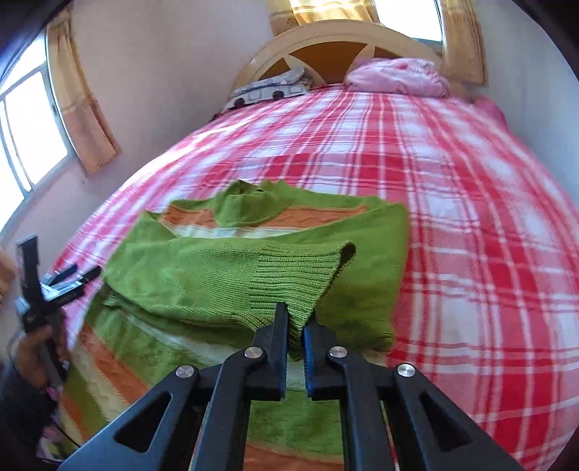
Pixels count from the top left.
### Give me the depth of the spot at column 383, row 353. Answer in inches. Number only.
5.0

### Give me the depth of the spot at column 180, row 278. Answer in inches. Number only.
7.8

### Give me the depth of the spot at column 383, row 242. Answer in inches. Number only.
7.4

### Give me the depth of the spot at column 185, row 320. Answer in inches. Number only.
6.6

